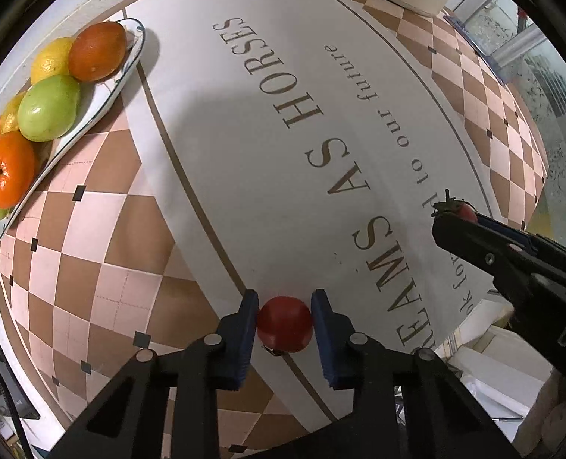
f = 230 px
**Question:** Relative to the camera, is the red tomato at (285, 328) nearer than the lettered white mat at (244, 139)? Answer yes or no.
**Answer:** yes

